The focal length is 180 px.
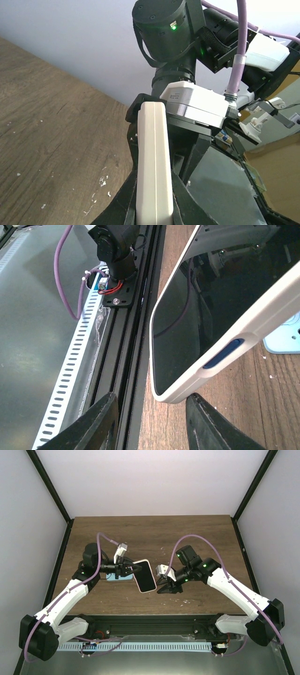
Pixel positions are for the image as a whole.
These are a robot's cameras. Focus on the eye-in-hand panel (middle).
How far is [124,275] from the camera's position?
42.0cm

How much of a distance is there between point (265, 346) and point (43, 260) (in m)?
0.64

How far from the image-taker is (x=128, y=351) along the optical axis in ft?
1.17

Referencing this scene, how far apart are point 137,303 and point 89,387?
0.20 m

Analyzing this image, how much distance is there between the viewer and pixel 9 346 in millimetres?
411

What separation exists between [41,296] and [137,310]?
27.3 cm

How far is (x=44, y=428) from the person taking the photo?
1.005 ft

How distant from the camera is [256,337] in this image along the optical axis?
0.06m

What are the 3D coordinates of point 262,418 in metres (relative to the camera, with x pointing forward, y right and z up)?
(0.263, 0.164, -0.117)

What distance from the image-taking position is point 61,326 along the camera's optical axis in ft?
1.36

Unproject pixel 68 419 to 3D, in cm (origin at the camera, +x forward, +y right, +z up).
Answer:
(30.7, -13.7, -13.9)

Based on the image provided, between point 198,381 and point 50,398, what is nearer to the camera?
point 198,381

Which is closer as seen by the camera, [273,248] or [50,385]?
[273,248]

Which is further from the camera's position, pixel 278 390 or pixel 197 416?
pixel 278 390

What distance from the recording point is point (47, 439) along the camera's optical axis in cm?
29.7

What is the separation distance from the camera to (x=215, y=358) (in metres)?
0.07

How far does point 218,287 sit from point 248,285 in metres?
0.02
